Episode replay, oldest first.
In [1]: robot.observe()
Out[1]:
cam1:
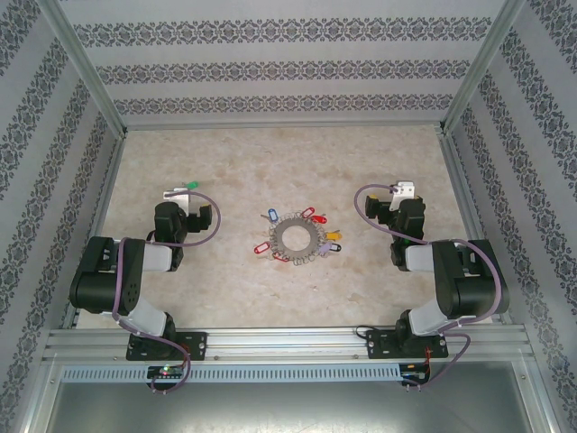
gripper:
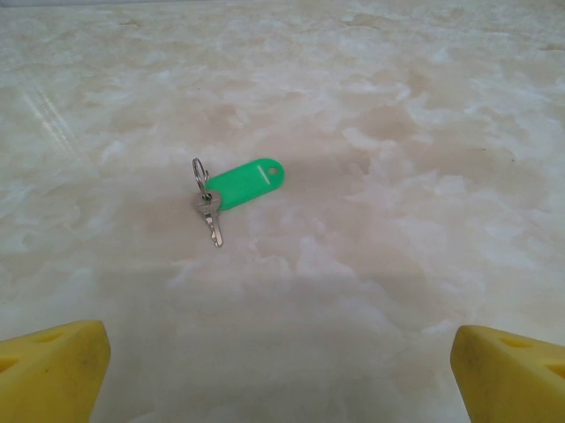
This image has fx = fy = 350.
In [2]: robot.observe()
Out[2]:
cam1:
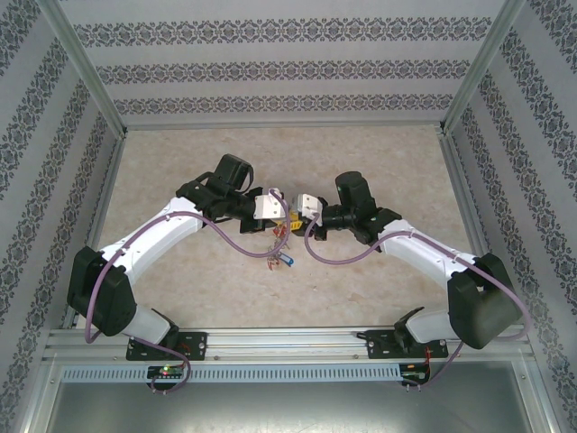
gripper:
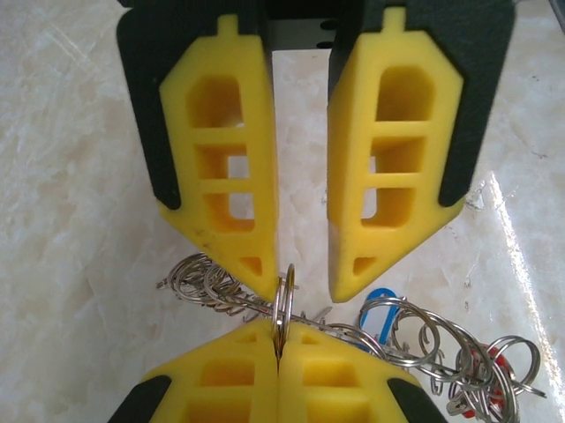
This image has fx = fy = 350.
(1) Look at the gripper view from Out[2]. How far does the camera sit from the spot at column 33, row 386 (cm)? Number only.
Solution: 30.6
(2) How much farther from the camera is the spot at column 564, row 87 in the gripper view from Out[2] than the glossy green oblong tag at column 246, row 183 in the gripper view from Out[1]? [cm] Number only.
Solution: 8.2
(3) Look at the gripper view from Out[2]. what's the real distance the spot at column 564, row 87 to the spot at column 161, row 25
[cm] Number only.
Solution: 33.6
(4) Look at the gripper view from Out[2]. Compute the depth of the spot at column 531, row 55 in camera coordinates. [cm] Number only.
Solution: 29.0
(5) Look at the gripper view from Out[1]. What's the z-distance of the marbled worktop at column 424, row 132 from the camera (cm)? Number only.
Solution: 22.2
